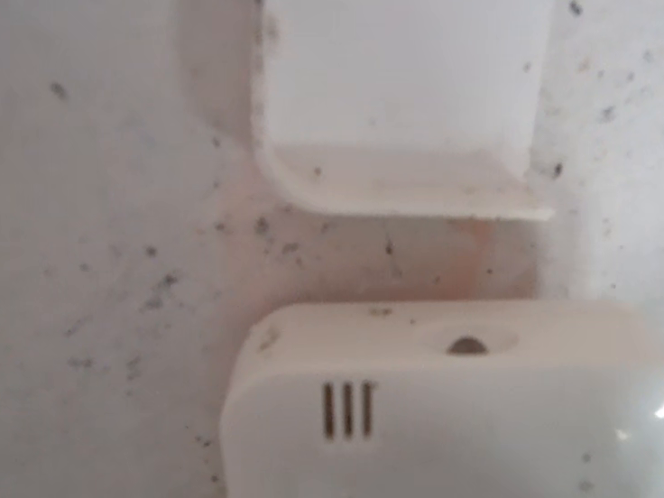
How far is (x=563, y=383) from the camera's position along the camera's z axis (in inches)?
2.41

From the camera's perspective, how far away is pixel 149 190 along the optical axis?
0.238ft

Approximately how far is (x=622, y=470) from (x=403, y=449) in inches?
1.03

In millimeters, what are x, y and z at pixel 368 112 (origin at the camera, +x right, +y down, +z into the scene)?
(5, -15, 72)

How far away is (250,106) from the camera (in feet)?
0.233

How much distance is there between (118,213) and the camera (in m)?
0.073

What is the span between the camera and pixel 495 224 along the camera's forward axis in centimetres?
8.2

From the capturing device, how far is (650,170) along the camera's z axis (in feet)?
0.276

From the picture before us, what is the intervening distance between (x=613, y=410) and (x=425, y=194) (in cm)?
3.3

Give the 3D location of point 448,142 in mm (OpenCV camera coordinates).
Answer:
(15, -12, 75)

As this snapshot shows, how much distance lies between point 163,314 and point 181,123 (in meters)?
0.021

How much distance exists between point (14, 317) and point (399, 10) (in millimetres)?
53

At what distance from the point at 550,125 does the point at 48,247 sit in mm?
62

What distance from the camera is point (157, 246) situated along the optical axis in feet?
0.244

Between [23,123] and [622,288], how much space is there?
0.081 metres

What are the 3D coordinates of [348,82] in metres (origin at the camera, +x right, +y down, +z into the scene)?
(0.002, -0.017, 0.070)

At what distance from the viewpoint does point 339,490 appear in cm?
6.7

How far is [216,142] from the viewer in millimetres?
72
